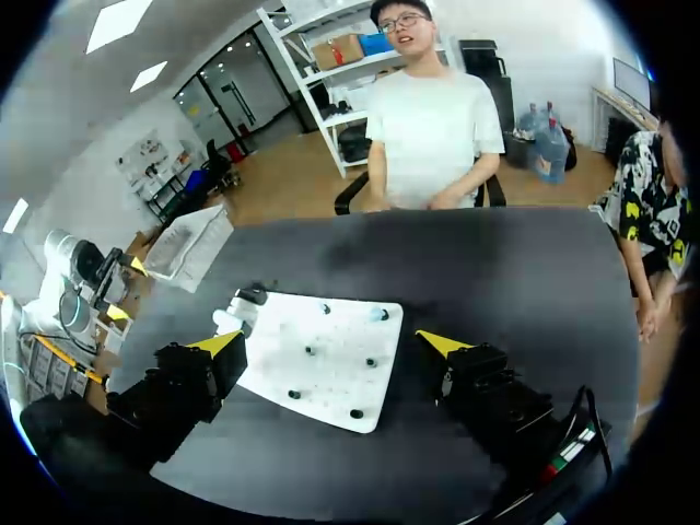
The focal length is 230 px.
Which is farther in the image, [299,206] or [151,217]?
[151,217]

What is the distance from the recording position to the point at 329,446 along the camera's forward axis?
7.46 inches

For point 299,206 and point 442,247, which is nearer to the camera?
point 442,247

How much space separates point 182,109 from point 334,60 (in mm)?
4198

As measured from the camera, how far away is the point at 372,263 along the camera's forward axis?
0.343 m

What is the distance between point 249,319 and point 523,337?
38.5 centimetres

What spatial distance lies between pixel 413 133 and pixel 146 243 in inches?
142.00

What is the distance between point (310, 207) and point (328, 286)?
5.582 ft

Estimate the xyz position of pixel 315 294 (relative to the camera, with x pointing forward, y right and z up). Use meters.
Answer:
(0.344, -0.033, -0.059)

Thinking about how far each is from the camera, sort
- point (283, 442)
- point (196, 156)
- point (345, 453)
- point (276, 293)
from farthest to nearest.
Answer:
point (196, 156), point (276, 293), point (283, 442), point (345, 453)

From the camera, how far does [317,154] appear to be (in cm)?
275.0

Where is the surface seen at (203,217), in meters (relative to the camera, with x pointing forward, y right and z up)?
(0.619, -0.408, 0.117)

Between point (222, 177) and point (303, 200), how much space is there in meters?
1.766

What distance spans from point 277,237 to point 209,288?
198 mm

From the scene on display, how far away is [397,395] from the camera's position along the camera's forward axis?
207 millimetres

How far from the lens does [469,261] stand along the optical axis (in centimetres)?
27.7

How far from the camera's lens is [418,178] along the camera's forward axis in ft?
2.324

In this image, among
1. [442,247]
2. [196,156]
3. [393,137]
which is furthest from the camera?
[196,156]

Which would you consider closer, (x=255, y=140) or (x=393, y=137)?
(x=393, y=137)

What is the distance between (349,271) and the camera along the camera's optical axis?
1.145 ft

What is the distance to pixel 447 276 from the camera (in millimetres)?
278

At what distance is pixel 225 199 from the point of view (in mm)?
2973

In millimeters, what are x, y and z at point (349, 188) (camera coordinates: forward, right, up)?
(851, 45, 251)
